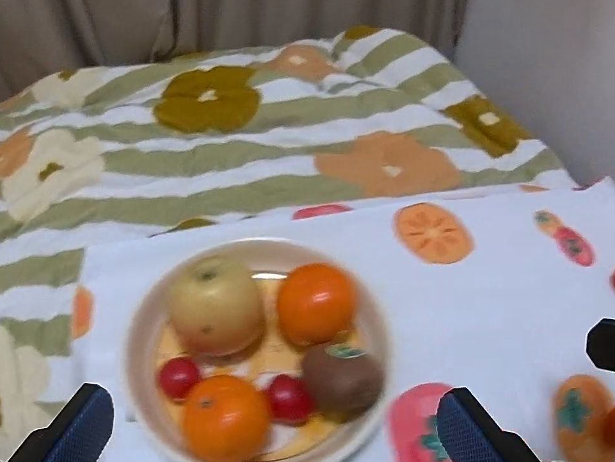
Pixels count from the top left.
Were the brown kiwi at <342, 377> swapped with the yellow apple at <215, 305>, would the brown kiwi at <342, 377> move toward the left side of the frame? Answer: yes
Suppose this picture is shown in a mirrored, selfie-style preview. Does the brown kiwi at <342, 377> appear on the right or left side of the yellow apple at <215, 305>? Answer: left
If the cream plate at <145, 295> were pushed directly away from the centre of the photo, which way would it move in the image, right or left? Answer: left
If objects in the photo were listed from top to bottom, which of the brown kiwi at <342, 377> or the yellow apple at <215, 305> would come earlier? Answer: the yellow apple
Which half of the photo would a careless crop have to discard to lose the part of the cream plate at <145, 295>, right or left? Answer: left
